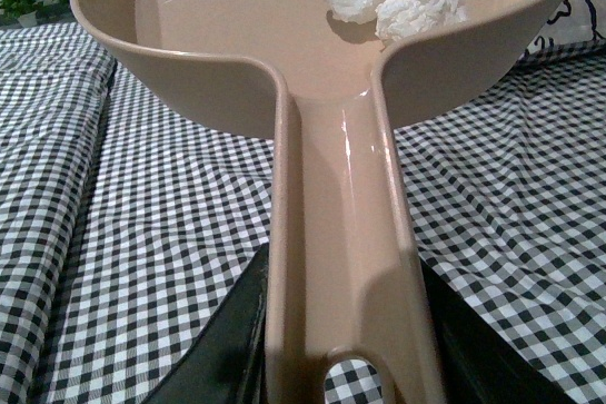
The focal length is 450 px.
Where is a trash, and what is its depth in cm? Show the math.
Pixel: (396, 1)
Edges: (330, 10), (462, 5)
Span in the image = √((462 - 330)² + (10 - 5)²) = 132 px
Actual span ≈ 6.1 cm
Depth = focal length · actual span / span in the image = 450 · 6.1 / 132 = 20.8 cm
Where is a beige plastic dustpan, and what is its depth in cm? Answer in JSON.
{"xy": [220, 16], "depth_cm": 23.0}
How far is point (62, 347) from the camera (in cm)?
43.9
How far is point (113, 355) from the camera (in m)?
0.425
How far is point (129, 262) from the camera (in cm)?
53.5
